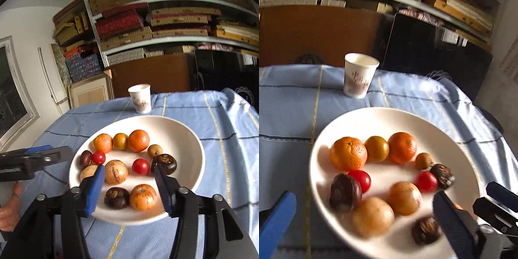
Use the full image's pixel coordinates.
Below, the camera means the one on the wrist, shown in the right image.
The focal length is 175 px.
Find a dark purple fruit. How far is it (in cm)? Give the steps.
Pixel: (344, 192)
Opposite edges: (344, 212), (347, 174)
Span in the image = sqrt((347 - 344)**2 + (212 - 174)**2) = 38 px
Physical span ~ 4.1 cm
Distance from the camera = focal length * physical span / span in the image = 175 * 4.1 / 38 = 18.9 cm
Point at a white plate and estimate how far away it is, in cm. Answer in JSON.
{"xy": [394, 116], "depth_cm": 31.3}
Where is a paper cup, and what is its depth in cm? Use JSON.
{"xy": [360, 75], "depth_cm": 33.7}
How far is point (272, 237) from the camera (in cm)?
7.1
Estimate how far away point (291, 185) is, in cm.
20.9
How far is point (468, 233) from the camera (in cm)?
6.5
